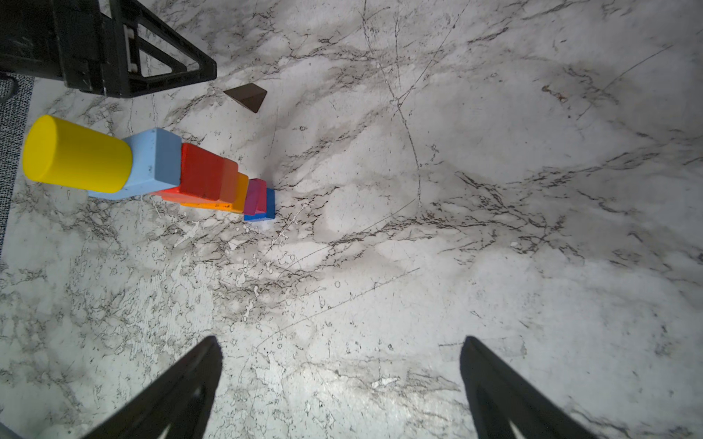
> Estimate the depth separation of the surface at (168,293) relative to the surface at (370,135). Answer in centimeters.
approximately 6.6 cm
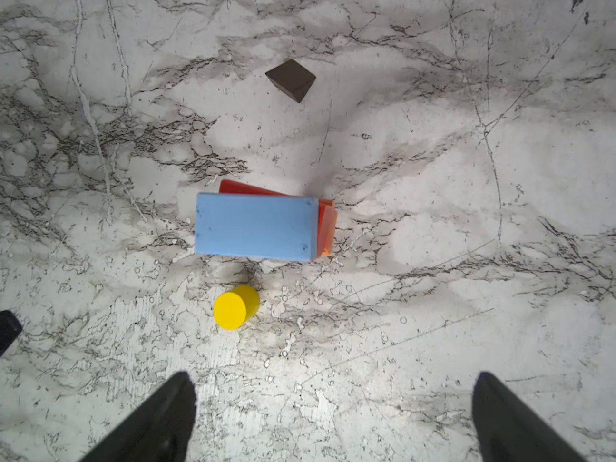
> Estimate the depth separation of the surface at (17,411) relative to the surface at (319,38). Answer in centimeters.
approximately 9.2 cm
